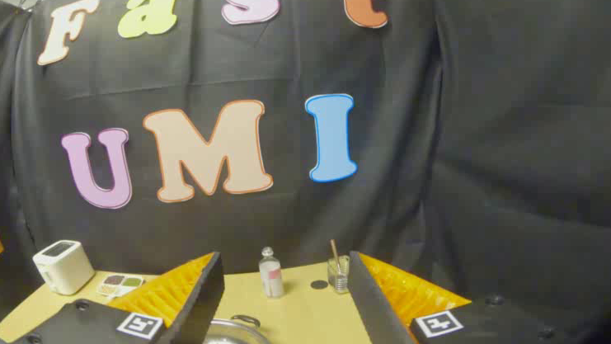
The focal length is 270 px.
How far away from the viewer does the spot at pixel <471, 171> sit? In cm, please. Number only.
79.4

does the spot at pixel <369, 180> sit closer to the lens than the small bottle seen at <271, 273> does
Nope.

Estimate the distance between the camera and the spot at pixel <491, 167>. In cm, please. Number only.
70.8

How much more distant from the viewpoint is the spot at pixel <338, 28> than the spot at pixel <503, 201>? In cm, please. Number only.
15.7

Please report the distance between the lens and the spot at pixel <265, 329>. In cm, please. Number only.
57.6

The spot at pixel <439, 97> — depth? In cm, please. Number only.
92.1

